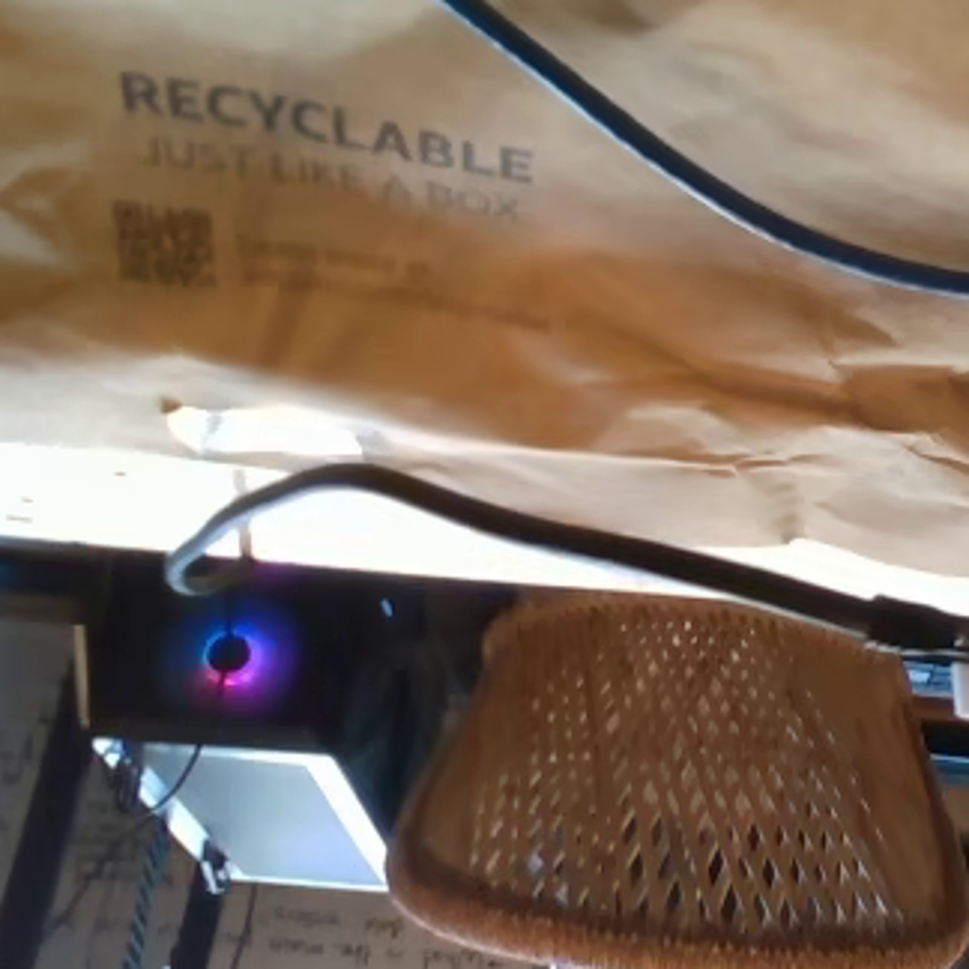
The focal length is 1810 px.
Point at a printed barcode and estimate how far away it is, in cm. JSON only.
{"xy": [162, 237], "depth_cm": 44.4}
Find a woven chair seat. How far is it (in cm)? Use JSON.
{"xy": [680, 791], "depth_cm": 150.5}
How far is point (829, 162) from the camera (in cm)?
40.0
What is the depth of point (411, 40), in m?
0.384
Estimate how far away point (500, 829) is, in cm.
150.6
